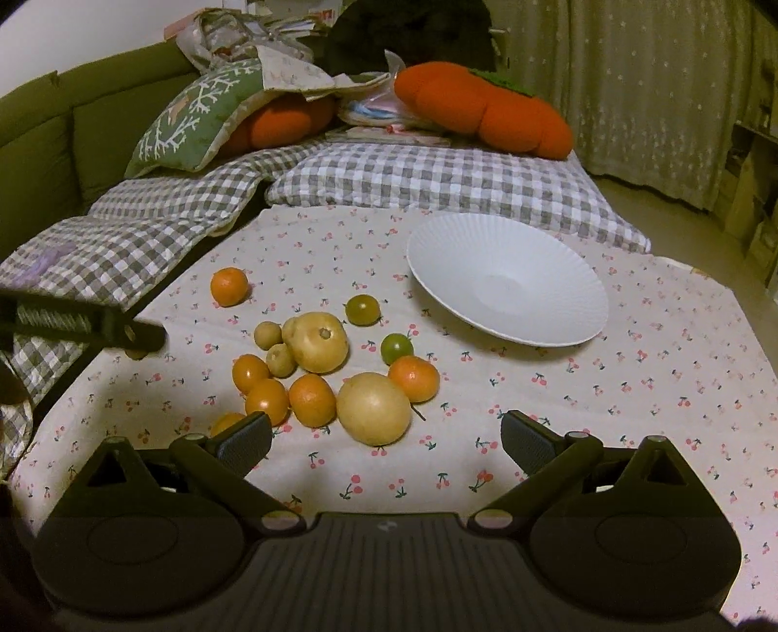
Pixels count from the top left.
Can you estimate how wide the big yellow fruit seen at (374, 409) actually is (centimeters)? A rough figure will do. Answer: 5 cm
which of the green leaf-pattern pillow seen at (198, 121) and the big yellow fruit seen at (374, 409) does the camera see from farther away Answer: the green leaf-pattern pillow
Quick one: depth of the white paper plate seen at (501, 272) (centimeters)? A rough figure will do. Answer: 38 cm
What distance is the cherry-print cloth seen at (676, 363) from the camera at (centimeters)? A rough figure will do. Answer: 28 cm
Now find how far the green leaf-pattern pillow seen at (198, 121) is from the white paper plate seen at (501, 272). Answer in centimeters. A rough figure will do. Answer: 57 cm
